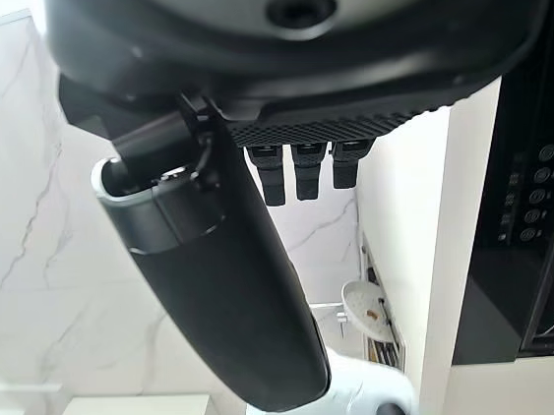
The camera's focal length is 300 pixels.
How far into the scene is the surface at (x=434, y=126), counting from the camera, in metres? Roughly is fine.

0.28 m

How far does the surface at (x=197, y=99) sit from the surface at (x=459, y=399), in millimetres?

626 mm

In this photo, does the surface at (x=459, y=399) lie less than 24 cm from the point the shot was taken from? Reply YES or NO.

NO

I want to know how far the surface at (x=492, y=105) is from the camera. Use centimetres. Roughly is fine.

26 cm

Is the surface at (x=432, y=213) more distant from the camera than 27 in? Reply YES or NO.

NO

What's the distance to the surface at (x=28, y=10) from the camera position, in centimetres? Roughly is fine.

69 cm

